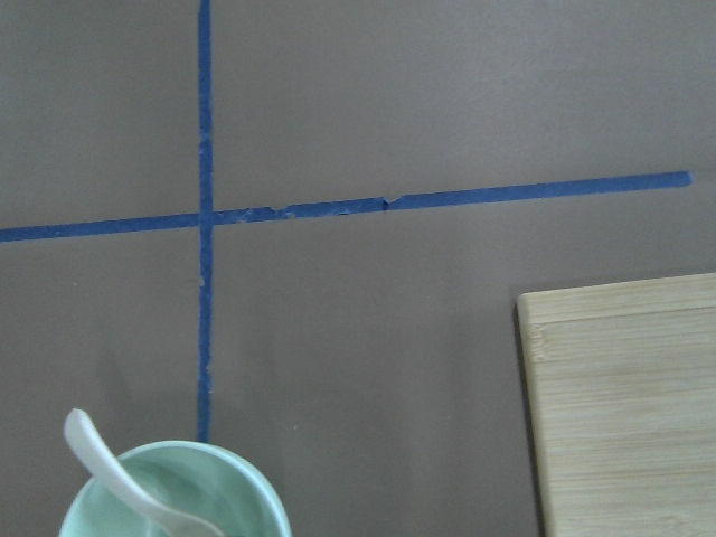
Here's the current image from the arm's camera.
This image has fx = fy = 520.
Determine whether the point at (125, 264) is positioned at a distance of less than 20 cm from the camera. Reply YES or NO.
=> NO
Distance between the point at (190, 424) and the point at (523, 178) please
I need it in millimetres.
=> 278 mm
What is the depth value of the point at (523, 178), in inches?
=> 13.6 in
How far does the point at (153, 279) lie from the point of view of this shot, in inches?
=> 14.5 in
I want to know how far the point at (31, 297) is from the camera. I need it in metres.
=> 0.378 m
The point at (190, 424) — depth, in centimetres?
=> 35.0 cm
